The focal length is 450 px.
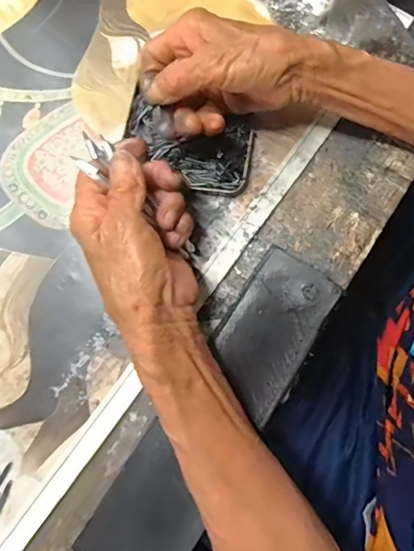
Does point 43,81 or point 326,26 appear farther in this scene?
point 43,81

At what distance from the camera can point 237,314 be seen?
1.023ft

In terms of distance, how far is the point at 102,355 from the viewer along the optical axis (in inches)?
13.21

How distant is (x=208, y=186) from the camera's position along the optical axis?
0.325m

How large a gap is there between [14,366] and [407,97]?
0.317m

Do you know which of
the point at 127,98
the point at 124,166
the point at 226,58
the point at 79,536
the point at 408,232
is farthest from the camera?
the point at 408,232

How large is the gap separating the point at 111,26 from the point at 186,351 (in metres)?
0.272

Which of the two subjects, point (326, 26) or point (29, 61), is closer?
point (326, 26)

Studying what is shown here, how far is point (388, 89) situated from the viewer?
0.865 feet

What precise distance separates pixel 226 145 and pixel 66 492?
247mm

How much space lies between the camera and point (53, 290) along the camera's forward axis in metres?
0.343

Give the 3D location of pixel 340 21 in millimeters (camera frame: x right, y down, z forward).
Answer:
(96, -185, 294)

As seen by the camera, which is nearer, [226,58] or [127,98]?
[226,58]

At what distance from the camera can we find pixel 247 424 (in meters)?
0.277

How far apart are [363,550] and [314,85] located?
1.080 ft

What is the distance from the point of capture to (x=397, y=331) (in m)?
0.357

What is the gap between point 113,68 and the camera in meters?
0.355

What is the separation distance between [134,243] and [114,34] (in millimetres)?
213

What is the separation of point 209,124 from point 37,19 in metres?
0.209

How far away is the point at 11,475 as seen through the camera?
0.335 m

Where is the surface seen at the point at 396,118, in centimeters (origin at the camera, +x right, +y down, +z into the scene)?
(12.8, -10.5, 27.8)

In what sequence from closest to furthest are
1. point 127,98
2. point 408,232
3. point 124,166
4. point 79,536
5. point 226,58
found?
point 226,58, point 124,166, point 79,536, point 127,98, point 408,232

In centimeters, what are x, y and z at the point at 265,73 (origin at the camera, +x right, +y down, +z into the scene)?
(3.4, -12.0, 25.0)
